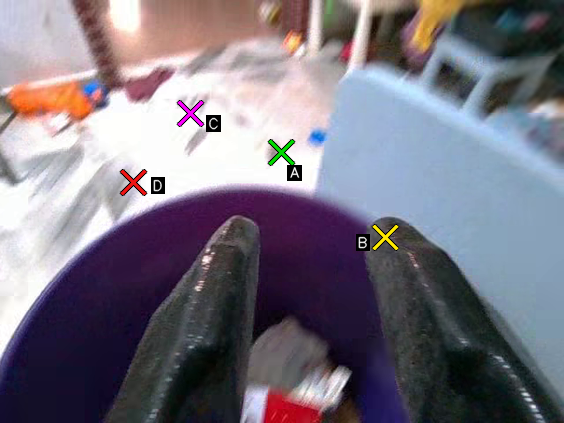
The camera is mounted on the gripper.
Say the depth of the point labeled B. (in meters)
The camera is 0.088 m from the point labeled B.

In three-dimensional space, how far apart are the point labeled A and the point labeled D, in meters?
About 0.492 m apart.

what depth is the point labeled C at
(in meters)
Somewhere near 1.386 m.

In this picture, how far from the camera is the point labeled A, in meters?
Maybe 1.239 m.

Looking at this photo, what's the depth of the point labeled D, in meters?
1.134 m from the camera.

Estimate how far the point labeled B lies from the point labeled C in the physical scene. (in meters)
Best guess: 1.400 m.

